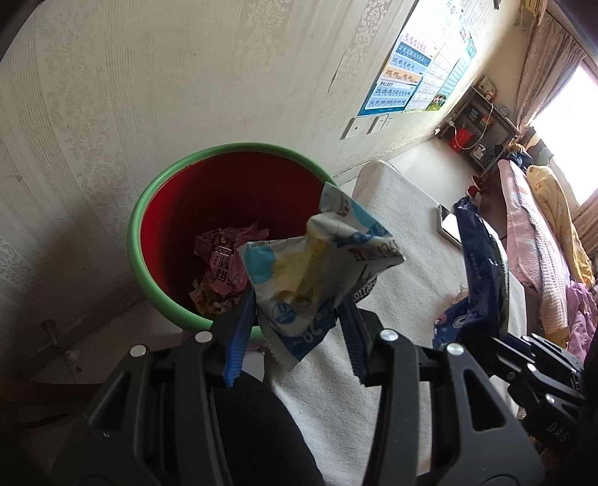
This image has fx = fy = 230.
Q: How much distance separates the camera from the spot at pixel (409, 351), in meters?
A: I'd say 0.064 meters.
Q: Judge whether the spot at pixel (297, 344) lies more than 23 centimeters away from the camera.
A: No
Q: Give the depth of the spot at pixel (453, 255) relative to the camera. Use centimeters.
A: I'd estimate 33.8 centimeters.
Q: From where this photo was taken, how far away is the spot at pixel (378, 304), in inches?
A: Approximately 9.9 inches.
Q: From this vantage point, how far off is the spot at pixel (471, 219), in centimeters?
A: Around 10.8 centimeters.
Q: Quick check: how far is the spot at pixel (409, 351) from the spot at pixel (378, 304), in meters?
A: About 0.200 meters, straight-line.
